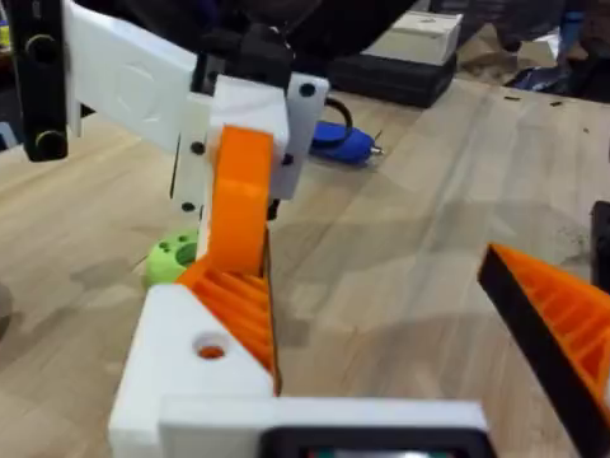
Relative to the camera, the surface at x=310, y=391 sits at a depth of 0.332 metres.
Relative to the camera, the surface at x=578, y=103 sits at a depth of 0.844 metres.
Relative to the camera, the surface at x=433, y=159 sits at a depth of 0.640 metres.
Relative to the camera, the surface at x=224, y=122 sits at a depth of 0.175 metres.
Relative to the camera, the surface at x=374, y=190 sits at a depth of 0.565 metres.
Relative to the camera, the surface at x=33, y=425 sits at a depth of 0.293 metres.
